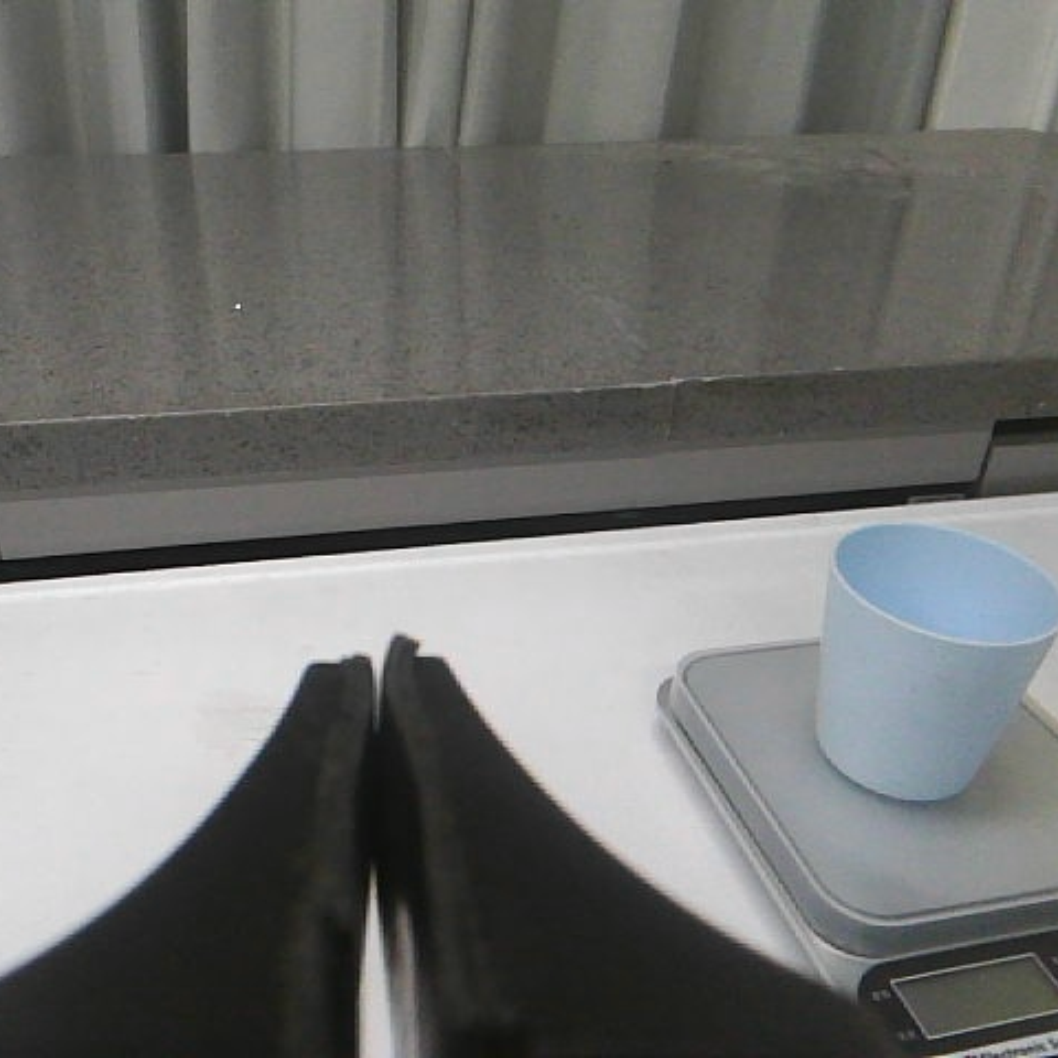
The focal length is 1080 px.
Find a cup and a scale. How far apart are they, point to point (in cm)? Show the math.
Cup: at (904, 706), depth ≈ 37.2 cm
Scale: at (933, 909), depth ≈ 36.0 cm
Difference in the image plane ≈ 6.4 cm
Depth difference = 37.2 − 36.0 = 1.2 cm
Total distance = √(difference in the image plane² + depth difference²) = √(6.4² + 1.2²) = 6.5 cm
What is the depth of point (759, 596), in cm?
58.1
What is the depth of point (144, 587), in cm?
58.4
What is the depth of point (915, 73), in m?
1.190
